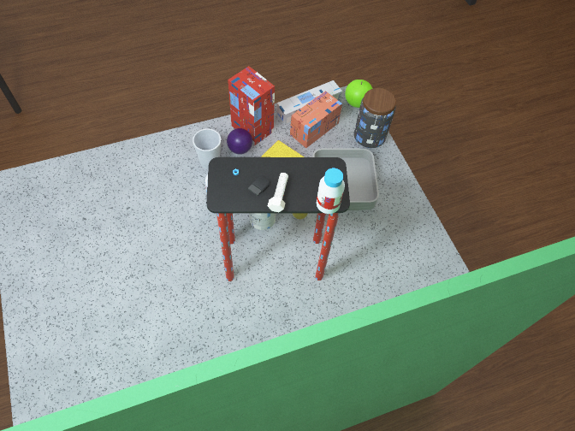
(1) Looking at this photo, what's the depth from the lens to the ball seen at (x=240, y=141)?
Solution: 131 cm
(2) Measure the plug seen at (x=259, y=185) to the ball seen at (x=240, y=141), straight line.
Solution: 41 cm
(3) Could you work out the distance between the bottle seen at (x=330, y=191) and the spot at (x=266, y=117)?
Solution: 53 cm
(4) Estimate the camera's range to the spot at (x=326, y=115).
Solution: 134 cm
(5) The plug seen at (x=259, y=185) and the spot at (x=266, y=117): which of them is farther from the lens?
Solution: the spot at (x=266, y=117)
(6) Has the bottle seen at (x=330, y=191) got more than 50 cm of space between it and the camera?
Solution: yes
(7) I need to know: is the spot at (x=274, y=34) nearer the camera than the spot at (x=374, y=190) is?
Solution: no
